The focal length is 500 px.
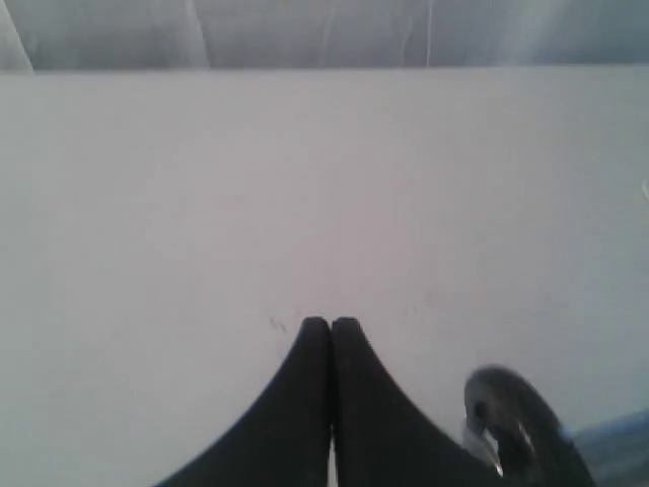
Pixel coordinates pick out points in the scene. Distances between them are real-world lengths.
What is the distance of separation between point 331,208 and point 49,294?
0.223m

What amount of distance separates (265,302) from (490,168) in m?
0.265

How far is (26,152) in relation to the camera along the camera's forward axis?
530 mm

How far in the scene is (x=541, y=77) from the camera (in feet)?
2.176

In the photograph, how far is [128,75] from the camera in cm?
72.2

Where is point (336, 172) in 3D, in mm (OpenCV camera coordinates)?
(13, -46, 481)

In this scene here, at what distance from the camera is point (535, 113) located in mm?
573

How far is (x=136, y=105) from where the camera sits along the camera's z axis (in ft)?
2.077

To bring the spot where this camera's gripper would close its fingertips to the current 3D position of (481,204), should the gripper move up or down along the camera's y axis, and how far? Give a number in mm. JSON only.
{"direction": "up", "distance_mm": 46}

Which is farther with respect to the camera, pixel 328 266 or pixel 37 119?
pixel 37 119

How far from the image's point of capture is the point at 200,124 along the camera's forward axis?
580 millimetres

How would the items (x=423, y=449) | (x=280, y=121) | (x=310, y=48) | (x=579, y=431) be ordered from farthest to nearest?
(x=310, y=48) → (x=280, y=121) → (x=579, y=431) → (x=423, y=449)

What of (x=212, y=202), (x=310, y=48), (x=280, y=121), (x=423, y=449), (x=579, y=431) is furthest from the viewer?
(x=310, y=48)

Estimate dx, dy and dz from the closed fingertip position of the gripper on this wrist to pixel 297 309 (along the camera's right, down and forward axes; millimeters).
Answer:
(-18, 28, 214)

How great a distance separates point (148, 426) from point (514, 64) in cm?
65.6

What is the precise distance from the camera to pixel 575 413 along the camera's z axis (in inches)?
10.36

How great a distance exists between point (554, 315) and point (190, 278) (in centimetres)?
24.9

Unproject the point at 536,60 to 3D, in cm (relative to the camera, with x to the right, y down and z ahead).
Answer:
(29.7, -22.3, 69.8)

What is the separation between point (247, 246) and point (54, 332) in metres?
0.143

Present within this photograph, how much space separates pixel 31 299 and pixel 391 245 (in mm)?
260

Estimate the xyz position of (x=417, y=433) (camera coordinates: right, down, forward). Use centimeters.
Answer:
(1.3, 3.0, 7.1)

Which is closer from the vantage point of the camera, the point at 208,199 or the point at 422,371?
the point at 422,371

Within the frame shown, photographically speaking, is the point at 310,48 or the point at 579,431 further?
the point at 310,48

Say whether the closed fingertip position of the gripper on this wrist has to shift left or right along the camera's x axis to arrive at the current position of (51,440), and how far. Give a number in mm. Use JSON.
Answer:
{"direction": "left", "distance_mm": 142}

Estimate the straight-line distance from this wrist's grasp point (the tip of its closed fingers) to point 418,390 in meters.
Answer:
0.179

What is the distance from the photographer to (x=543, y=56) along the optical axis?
695 mm

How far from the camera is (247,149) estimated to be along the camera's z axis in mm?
527
